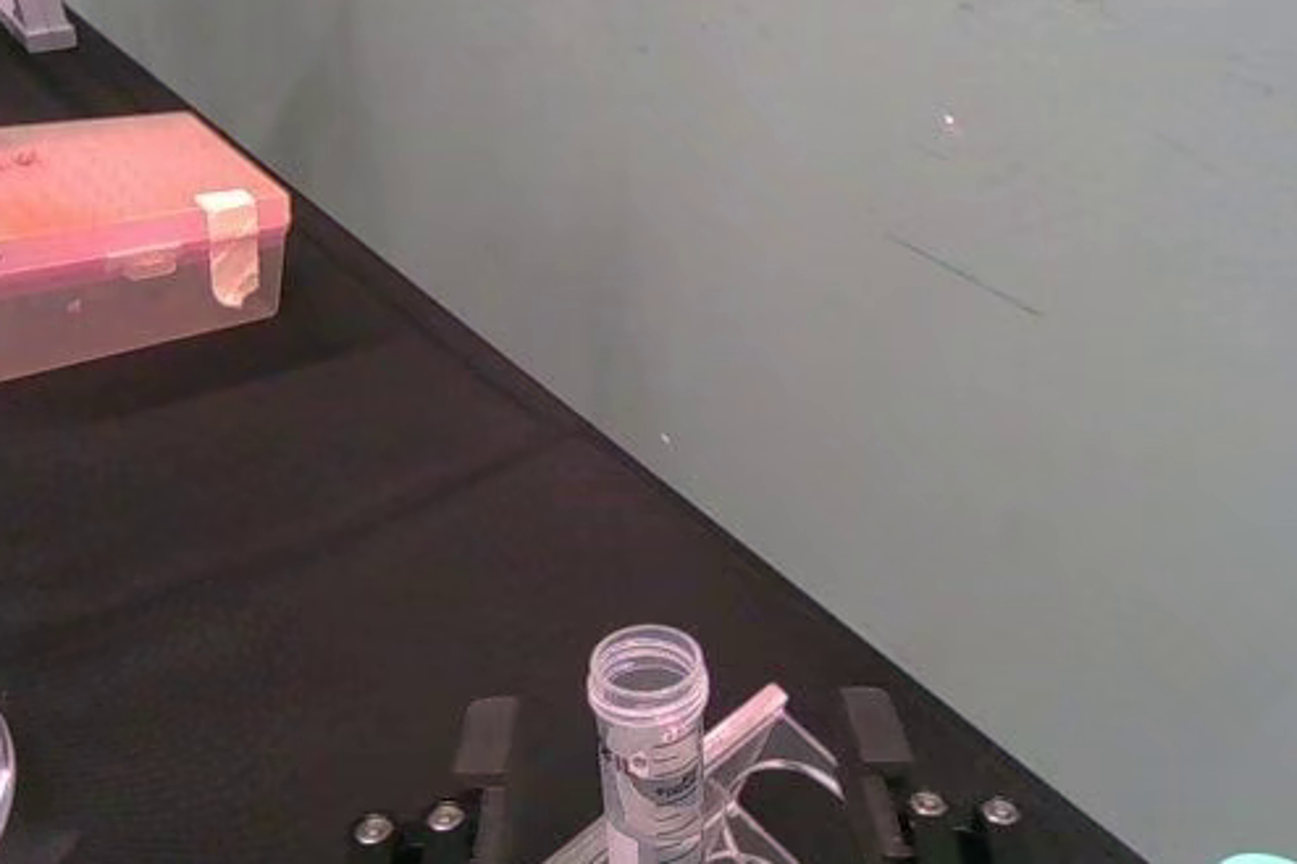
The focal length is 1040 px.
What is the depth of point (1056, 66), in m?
0.588
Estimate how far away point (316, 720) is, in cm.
27.6
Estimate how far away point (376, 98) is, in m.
1.018
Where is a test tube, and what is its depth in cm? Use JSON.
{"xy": [647, 686], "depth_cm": 16.3}
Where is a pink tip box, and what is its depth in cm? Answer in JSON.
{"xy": [74, 240], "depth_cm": 33.9}
